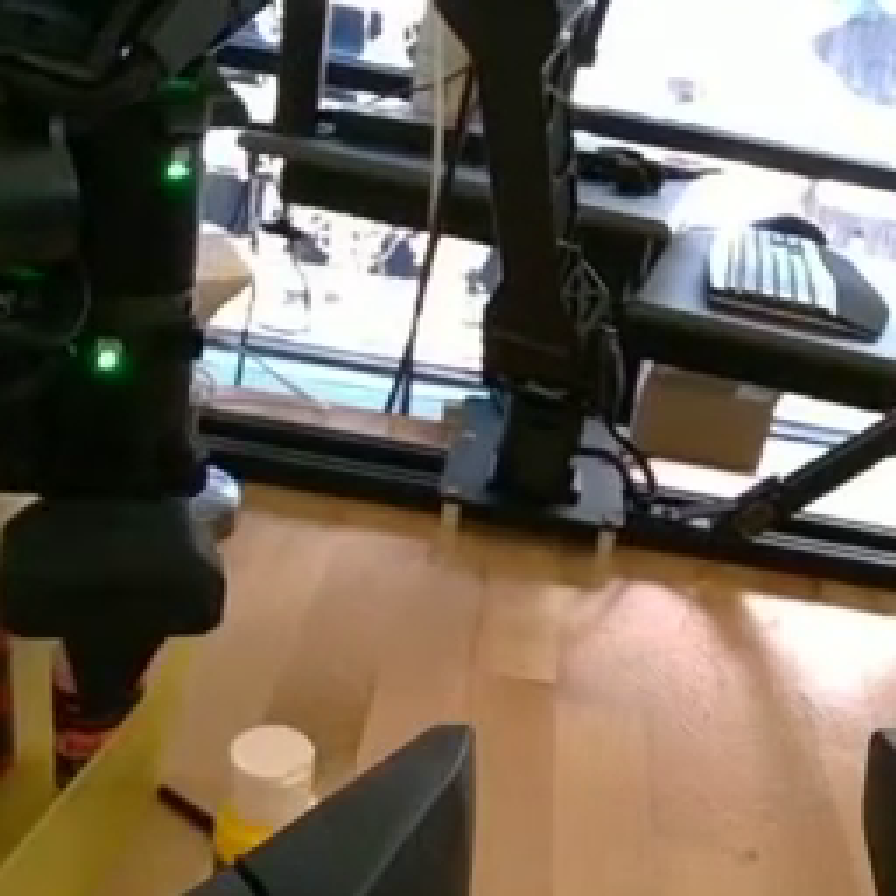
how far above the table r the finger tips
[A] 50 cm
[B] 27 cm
[B]

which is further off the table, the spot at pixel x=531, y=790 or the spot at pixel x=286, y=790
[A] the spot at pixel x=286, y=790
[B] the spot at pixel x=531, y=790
[A]

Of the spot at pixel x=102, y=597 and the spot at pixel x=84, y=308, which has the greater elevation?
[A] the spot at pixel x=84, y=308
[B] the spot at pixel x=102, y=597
[A]

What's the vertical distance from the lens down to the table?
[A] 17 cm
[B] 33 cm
[B]

